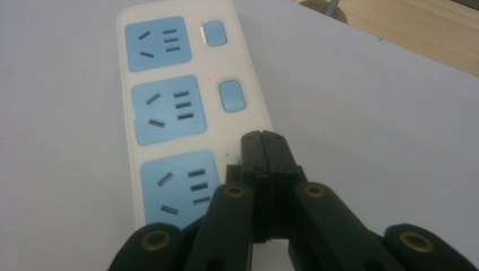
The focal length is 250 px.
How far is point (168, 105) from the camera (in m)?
0.124
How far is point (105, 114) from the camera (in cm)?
15.4
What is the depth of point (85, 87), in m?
0.160
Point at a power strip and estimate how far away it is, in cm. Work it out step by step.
Position in the image: (193, 102)
Endpoints: (126, 119), (264, 105)
Span in pixels = √((264 − 126)² + (119 − 105)²) = 139 px
Real span ≈ 7.0 cm
Distance from the camera = focal length × real span ÷ span in pixels = 250 × 7.0 ÷ 139 = 12.6 cm
